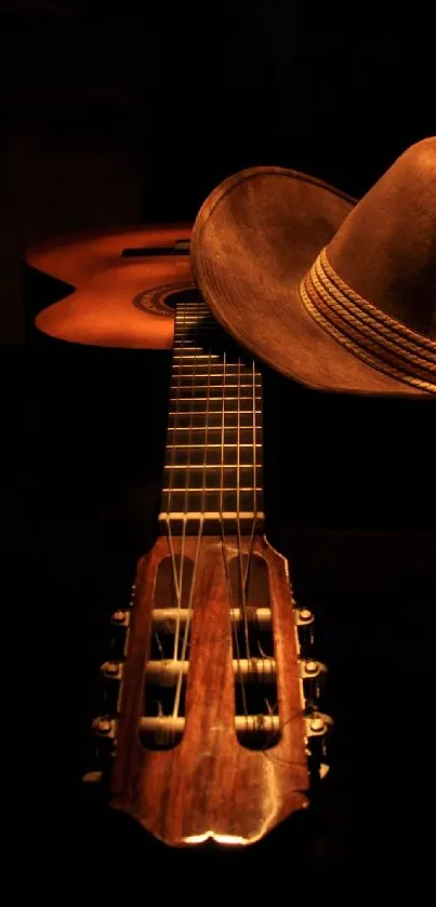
Operator: For this image, determine the depth of the hat brim seen at (x=271, y=275).
Robot: Approximately 956 mm.
Operator: What's the camera's distance to the spot at (x=275, y=568)?
Robot: That's 641 mm.
Operator: Let me know the depth of the acoustic guitar seen at (x=199, y=570).
Robot: About 636 mm from the camera.
